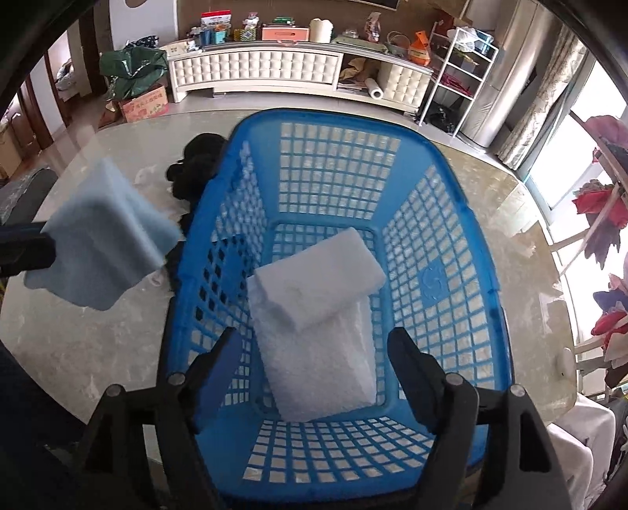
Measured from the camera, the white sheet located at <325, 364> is 7 inches away.
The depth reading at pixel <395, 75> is 43 inches.
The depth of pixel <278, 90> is 48 inches.
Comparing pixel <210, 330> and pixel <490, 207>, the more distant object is pixel <490, 207>.
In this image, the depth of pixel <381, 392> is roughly 8 inches.
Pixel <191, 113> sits 16 inches from the camera.
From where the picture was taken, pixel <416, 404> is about 3 inches away.
